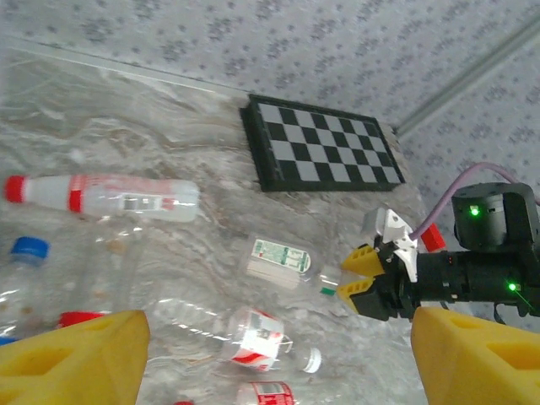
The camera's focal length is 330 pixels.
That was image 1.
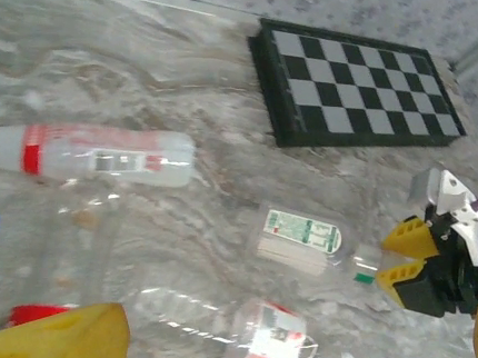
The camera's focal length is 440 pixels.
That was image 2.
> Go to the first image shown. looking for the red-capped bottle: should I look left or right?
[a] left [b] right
a
